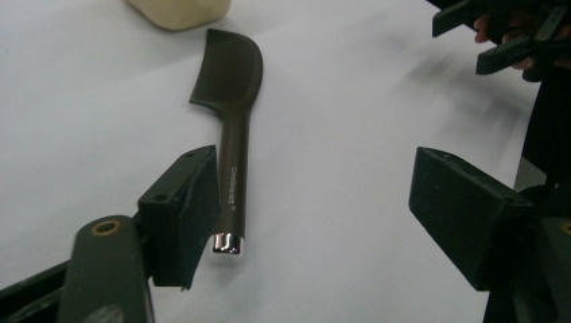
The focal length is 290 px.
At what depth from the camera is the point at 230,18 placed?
300 millimetres

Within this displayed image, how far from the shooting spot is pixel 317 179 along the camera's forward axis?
8.48 inches

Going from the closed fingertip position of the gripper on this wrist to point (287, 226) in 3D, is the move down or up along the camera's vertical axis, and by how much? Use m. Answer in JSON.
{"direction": "down", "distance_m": 0.040}

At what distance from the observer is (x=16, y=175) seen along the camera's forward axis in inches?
6.12

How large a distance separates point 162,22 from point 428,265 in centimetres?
28.0

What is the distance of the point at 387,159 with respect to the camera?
0.824 feet

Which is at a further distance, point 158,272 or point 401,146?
point 401,146

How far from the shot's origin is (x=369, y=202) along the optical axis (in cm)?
21.8

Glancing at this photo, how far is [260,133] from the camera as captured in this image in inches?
8.82

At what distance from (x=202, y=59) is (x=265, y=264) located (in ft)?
0.583

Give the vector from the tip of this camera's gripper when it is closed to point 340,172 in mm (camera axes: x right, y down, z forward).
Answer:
(32, 7, 114)

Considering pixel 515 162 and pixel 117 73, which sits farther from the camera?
pixel 515 162

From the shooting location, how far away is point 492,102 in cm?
36.3

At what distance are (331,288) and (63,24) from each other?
0.275 meters

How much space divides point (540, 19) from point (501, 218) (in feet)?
0.989

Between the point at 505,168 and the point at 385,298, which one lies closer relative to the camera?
the point at 385,298

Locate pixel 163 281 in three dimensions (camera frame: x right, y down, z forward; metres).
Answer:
(-0.031, 0.031, 0.074)

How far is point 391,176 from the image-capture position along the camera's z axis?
241 millimetres

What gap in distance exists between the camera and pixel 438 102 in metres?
0.328

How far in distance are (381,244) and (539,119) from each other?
0.352m

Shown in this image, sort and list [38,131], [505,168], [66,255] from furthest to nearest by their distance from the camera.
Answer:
1. [505,168]
2. [38,131]
3. [66,255]

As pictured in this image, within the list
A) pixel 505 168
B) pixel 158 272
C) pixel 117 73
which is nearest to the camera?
pixel 158 272

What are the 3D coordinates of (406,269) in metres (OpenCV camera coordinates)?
(0.081, 0.072, 0.195)

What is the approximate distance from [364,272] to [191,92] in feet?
0.589

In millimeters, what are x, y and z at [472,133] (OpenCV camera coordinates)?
(201, -30, 314)

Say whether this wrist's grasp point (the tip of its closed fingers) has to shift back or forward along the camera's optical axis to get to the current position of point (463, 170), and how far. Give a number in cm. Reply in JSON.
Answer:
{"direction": "back", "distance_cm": 2.9}

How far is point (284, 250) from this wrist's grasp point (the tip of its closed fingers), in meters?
0.084
